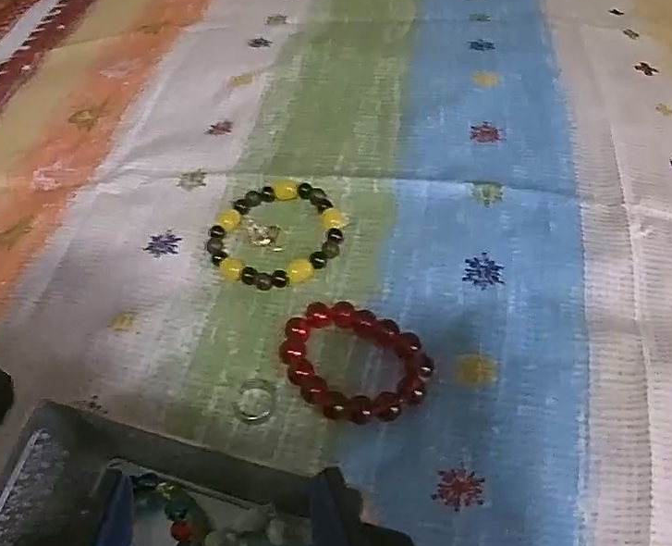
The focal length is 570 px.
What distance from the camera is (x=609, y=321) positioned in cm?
27.2

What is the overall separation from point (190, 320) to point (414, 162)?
170mm

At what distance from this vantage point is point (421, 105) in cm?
39.1

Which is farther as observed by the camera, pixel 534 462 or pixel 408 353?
pixel 408 353

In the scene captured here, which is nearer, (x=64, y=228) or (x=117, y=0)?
(x=64, y=228)

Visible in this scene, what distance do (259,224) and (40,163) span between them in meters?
0.220

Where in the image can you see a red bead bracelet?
(355, 375)

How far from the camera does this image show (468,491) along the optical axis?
0.742 ft

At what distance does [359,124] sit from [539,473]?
257 mm

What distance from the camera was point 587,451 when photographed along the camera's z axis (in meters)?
0.229

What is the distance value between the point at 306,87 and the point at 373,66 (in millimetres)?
58

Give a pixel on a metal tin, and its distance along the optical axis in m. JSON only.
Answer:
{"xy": [40, 480], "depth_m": 0.203}

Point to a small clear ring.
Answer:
(255, 398)

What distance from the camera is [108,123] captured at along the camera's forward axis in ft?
1.426

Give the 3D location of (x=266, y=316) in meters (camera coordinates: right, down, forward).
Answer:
(-0.037, 0.023, 0.300)

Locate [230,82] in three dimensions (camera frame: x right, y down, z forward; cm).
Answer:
(-8.0, -15.7, 44.2)

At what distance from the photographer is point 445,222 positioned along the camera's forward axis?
12.69 inches

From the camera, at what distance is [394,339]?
11.00 inches

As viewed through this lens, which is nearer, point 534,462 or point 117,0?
point 534,462

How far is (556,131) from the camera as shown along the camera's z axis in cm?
36.1
